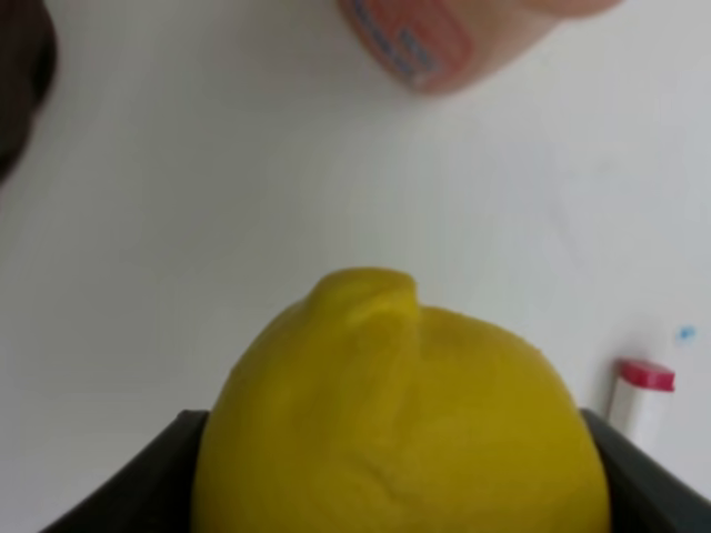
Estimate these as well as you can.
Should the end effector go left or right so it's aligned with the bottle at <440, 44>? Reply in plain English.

Relative to my fingers, the bottle at <440, 44> is on my right.

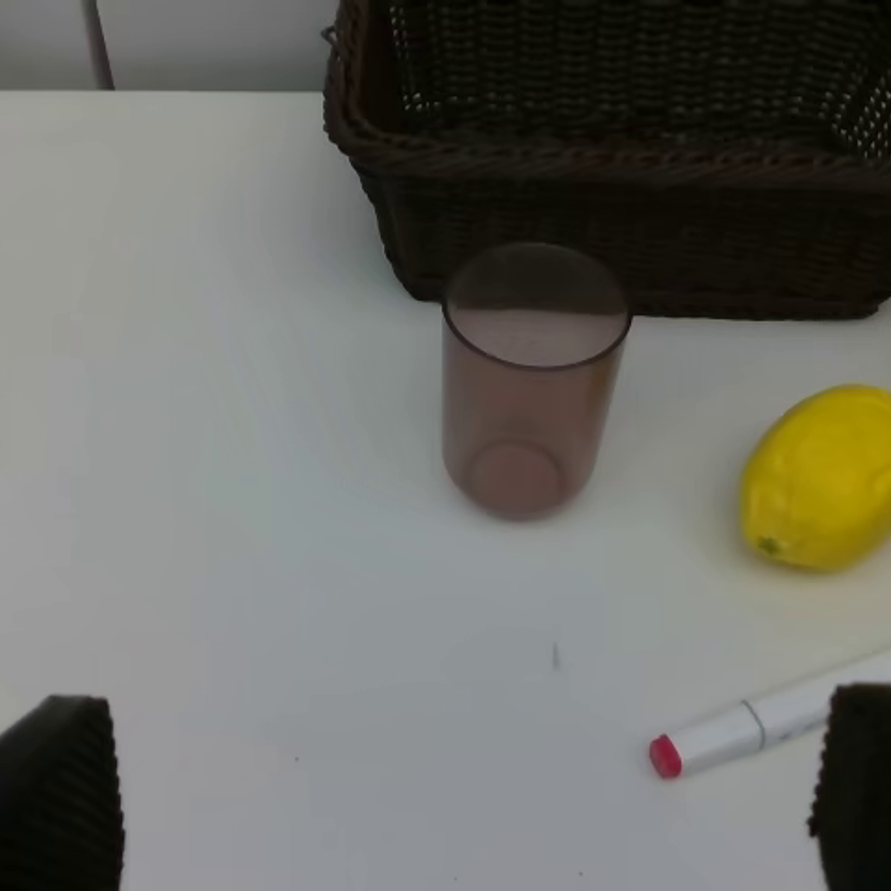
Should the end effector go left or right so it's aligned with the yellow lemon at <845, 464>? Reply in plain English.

Relative to my fingers, the yellow lemon at <845, 464> is on my right.

